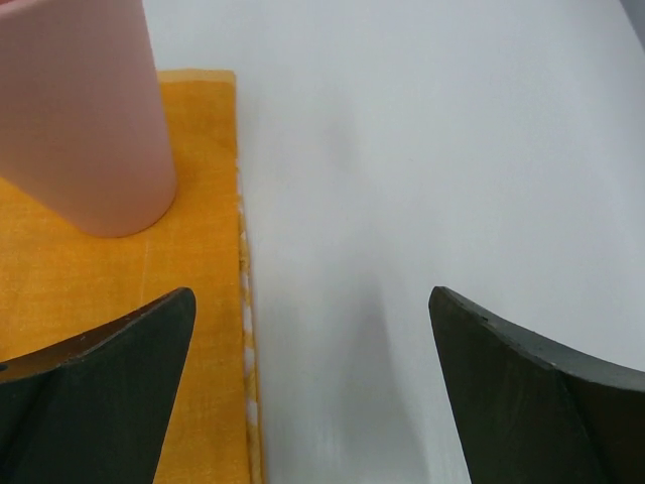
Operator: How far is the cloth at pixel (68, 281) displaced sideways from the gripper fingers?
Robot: Roughly 11.7 cm left for the cloth at pixel (68, 281).
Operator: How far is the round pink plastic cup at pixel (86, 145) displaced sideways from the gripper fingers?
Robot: Roughly 7.6 cm left for the round pink plastic cup at pixel (86, 145).
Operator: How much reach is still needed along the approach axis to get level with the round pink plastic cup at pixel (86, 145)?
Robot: Approx. 3.1 cm.
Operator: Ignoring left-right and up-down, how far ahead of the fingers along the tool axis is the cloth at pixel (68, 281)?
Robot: The cloth at pixel (68, 281) is 2.6 cm ahead.
